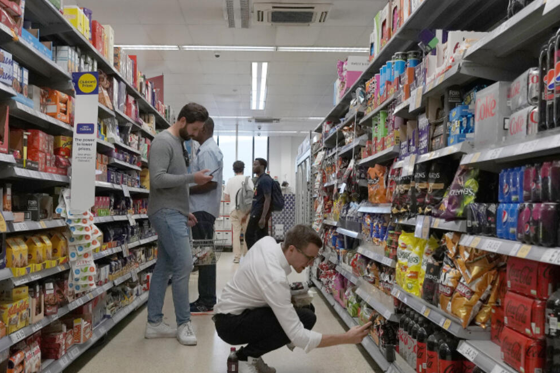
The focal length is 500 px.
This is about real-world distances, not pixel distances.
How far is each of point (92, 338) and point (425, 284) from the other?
2404mm

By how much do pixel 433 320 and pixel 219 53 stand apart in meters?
7.77

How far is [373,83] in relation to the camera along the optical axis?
3.86 m

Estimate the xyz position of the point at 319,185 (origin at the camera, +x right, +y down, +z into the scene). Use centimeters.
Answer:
(53, -2, 663)

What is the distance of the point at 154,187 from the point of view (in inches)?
153

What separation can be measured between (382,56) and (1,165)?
2624 mm

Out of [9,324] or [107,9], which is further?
[107,9]

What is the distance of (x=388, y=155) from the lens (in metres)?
3.48

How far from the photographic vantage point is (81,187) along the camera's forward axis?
3112mm

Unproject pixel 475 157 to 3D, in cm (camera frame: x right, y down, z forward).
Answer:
(77, -11, 193)

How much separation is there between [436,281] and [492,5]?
1596 mm

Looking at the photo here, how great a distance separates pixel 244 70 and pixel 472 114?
832cm

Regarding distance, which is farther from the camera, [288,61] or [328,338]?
[288,61]

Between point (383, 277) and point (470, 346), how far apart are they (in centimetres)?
150

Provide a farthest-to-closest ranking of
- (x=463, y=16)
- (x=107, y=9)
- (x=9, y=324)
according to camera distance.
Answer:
(x=107, y=9) → (x=463, y=16) → (x=9, y=324)

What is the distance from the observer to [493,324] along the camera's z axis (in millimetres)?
1972

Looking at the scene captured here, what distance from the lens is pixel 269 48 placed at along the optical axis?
8.74 metres

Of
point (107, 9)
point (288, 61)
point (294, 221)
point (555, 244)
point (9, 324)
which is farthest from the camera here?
point (294, 221)

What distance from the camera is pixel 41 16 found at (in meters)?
3.13

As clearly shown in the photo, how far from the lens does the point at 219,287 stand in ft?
21.8

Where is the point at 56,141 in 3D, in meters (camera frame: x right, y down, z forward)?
(-1.43, -0.29, 3.24)

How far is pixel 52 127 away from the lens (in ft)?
10.8

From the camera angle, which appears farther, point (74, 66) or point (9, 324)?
point (74, 66)
